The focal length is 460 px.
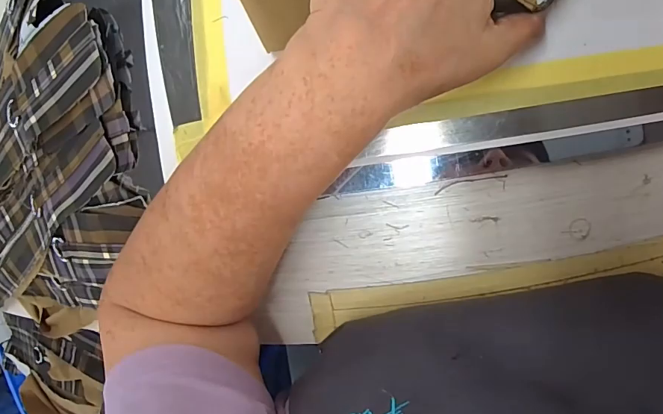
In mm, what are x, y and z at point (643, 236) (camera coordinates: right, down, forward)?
(201, 28, 251)

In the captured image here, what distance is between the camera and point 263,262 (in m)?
0.260

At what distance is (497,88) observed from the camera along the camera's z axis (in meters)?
0.235

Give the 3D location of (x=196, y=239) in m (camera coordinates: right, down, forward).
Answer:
(-0.072, 0.019, 0.236)

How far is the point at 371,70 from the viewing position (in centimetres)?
18.8

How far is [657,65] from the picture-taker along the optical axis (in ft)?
0.672

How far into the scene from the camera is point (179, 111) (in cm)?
29.7

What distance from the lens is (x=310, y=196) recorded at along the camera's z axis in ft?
0.737

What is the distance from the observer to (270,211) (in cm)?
22.6

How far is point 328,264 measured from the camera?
315 mm

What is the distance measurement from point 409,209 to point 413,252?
2.9 centimetres

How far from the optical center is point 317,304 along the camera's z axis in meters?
0.324

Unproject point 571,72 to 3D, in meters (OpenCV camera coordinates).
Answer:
(0.133, -0.073, 0.222)
